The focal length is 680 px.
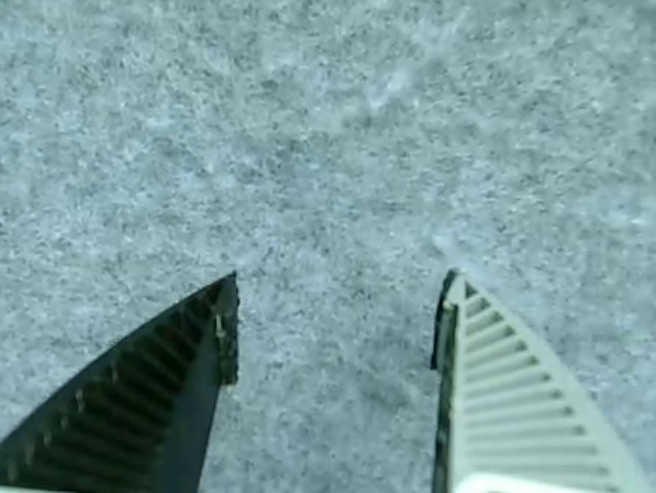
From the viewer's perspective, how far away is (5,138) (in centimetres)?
13.3

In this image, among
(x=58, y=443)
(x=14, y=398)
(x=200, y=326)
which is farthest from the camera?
(x=14, y=398)

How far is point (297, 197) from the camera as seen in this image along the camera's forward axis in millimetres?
142

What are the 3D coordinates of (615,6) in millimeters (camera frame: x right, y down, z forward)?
(57, -47, 138)

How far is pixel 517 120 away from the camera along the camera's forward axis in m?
0.142

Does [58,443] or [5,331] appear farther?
[5,331]

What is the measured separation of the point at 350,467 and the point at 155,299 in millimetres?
58

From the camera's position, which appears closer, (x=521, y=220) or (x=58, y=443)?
(x=58, y=443)

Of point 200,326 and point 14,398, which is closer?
point 200,326

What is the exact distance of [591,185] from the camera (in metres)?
0.147

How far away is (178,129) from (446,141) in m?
0.055

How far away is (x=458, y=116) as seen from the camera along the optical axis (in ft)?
0.462

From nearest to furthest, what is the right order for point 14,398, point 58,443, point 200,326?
point 58,443 < point 200,326 < point 14,398

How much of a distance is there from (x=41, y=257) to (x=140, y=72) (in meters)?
0.044

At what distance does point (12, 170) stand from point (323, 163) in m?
0.064

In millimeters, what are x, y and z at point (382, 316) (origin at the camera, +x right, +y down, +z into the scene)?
(12, 15, 150)

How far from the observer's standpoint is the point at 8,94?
0.430ft

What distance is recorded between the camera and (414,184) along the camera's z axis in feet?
0.471

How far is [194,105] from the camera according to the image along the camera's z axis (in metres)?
0.135

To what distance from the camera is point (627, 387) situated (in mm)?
160

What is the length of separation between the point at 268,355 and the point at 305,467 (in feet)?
0.092

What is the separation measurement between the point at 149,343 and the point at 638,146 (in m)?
0.106

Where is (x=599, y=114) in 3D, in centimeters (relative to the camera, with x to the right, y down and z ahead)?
(5.5, -2.7, 14.3)
